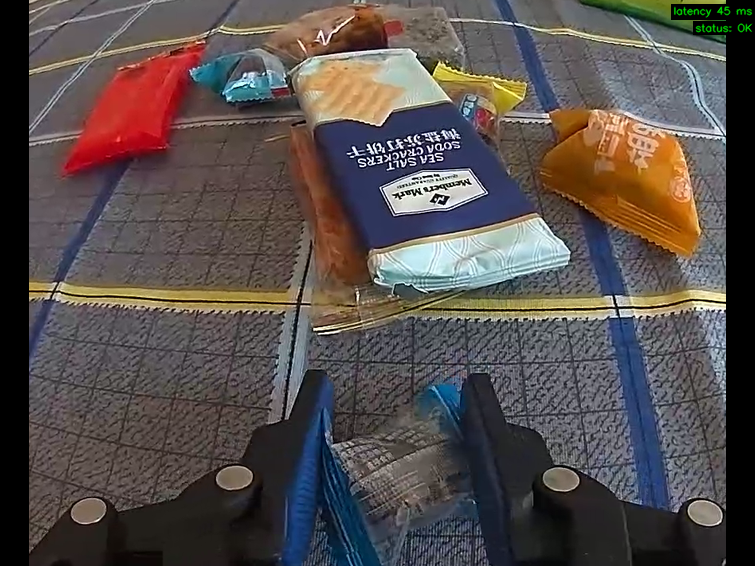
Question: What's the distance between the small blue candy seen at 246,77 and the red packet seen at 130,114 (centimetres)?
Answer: Roughly 6.5 cm

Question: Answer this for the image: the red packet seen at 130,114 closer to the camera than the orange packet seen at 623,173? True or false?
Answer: False

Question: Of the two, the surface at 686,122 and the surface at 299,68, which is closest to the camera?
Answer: The surface at 299,68

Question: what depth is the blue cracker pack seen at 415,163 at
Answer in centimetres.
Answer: Roughly 14.9 cm

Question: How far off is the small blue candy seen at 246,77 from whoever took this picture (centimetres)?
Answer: Roughly 21.2 cm

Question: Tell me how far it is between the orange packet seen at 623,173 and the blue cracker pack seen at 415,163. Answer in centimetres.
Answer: Roughly 7.3 cm

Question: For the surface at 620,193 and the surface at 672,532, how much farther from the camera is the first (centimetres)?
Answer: Roughly 9.3 cm

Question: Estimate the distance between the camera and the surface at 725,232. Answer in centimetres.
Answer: Roughly 16.8 cm

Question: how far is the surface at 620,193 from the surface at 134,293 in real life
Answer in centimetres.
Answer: Roughly 17.9 cm

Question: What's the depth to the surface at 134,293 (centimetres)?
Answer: Roughly 16.4 cm

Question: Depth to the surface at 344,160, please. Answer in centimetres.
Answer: Roughly 14.9 cm

